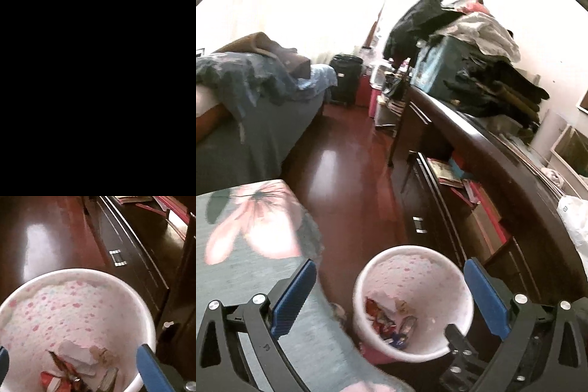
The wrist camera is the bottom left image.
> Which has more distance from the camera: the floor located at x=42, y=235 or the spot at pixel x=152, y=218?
Checking the spot at pixel x=152, y=218 against the floor located at x=42, y=235, the farther from the camera turns out to be the floor located at x=42, y=235.
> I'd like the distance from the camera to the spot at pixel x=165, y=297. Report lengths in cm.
As far as I can tell, the spot at pixel x=165, y=297 is 35.8 centimeters from the camera.
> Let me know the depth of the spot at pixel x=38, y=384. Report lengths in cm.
As far as I can tell, the spot at pixel x=38, y=384 is 34.3 centimeters from the camera.
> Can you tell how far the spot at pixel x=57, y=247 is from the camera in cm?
Seen from the camera, the spot at pixel x=57, y=247 lies at a depth of 108.7 centimeters.
